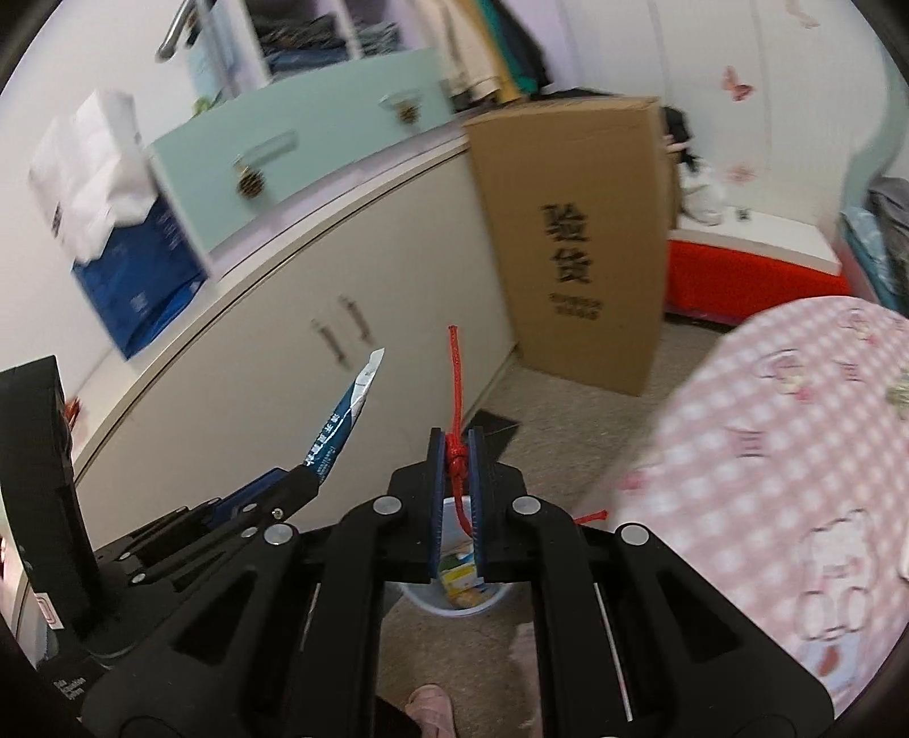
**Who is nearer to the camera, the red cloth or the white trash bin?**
The white trash bin

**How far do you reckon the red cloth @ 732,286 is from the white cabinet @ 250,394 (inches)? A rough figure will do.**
52 inches

